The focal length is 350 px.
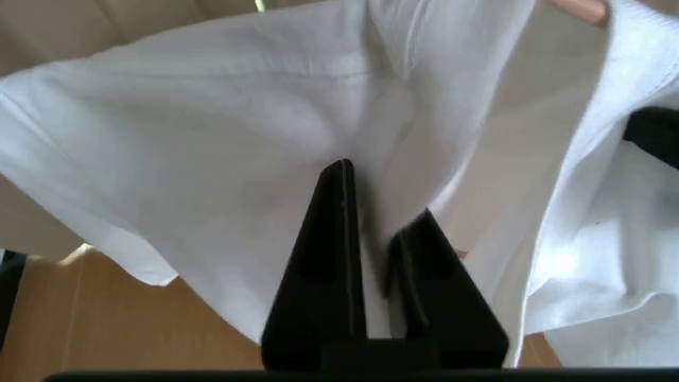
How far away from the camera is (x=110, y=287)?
141.6 cm

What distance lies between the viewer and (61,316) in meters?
1.38

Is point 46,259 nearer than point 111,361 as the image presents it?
No

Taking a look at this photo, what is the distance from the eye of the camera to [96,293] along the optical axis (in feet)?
4.63

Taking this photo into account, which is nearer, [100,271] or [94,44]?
[94,44]

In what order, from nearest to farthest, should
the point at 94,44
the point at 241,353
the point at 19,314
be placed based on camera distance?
the point at 94,44 → the point at 241,353 → the point at 19,314

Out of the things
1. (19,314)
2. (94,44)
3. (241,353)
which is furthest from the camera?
(19,314)

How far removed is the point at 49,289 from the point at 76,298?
0.503 ft

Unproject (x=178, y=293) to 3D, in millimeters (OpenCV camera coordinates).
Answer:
(-623, 408, 1360)

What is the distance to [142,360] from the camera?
1251mm

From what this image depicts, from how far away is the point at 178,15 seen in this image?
0.65m

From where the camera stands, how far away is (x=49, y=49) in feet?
2.17

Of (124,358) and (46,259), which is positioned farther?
(46,259)

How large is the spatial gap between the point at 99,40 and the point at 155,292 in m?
1.03

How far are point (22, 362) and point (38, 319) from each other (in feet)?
0.50

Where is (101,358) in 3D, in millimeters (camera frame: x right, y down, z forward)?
(-875, 626, 1276)

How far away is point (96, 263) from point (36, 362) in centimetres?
39.2

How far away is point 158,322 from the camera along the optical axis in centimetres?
131.7

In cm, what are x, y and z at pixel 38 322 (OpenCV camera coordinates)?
(-119.6, 53.1, 138.0)

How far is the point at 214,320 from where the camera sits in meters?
1.29

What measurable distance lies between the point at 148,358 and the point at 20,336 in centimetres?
56.7

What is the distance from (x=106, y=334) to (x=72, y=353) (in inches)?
5.19

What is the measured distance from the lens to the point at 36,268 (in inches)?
59.32
